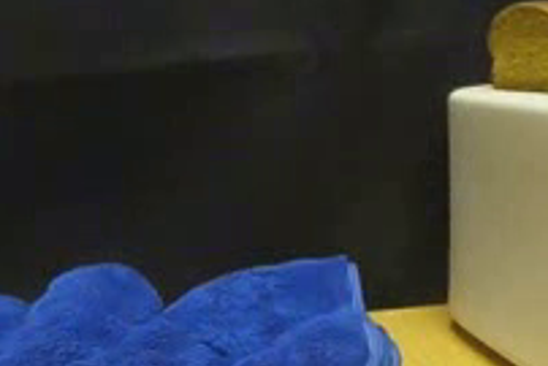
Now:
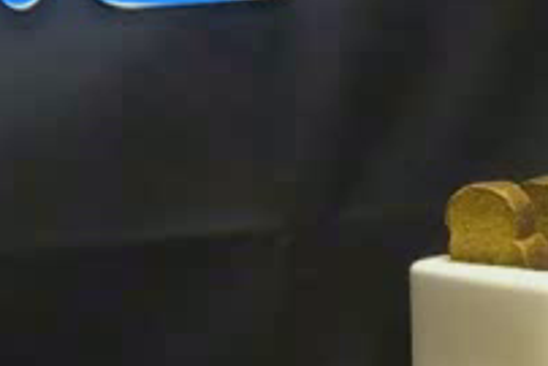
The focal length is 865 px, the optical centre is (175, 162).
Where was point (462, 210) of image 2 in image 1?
[507, 31]
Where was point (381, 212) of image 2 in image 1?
[417, 37]
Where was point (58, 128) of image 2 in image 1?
out of view
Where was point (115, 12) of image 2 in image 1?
out of view
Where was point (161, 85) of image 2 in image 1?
out of view
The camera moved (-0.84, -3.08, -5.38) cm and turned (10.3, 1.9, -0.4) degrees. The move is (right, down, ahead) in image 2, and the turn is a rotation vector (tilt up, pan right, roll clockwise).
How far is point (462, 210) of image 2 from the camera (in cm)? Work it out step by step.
Match in image 1: (507, 31)
Lens distortion: too large to triangulate
Depth by eye ≈ 54.0 cm
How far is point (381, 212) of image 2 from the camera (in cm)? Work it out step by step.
Match in image 1: (417, 37)
Lens distortion: too large to triangulate
Depth by eye ≈ 65.0 cm
